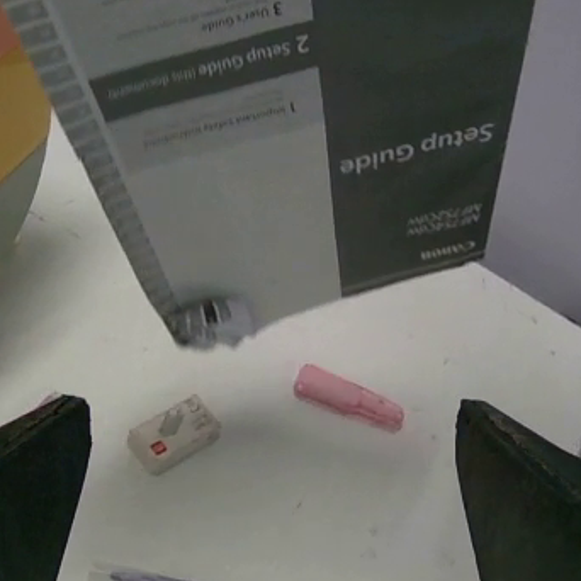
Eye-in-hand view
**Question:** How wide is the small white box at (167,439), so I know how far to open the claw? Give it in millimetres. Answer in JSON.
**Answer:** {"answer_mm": 34}

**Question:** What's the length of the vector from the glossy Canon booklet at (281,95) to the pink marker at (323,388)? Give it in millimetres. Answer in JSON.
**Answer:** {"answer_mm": 274}

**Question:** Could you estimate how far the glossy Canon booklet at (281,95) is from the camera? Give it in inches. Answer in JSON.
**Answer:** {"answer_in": 10.1}

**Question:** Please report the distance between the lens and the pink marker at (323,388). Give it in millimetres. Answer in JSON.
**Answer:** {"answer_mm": 498}

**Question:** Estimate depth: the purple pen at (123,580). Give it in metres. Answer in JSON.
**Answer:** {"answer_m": 0.372}

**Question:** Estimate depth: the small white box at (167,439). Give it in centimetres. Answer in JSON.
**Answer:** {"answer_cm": 42.8}

